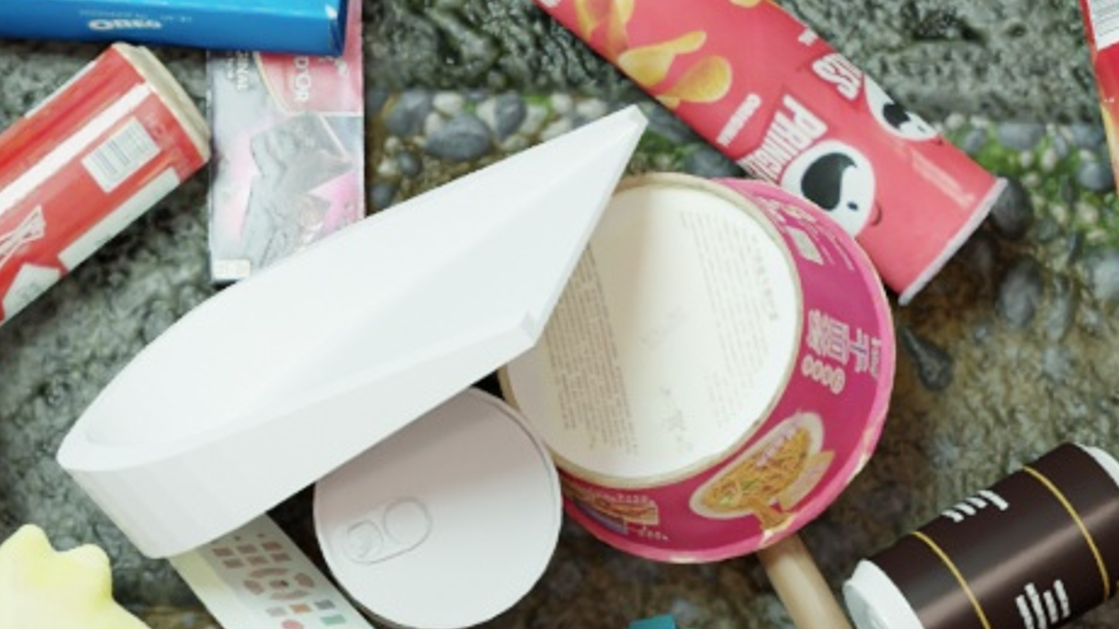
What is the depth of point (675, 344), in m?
0.930
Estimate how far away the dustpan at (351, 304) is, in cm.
92.5
